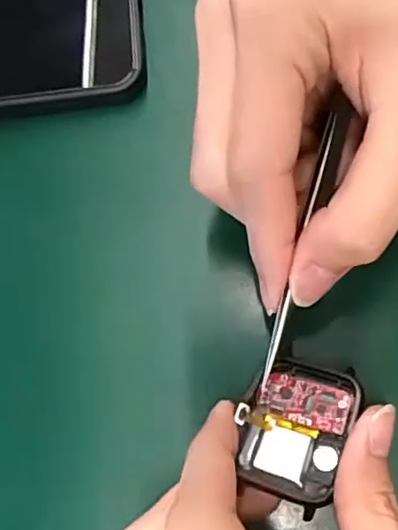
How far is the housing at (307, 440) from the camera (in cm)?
18.4
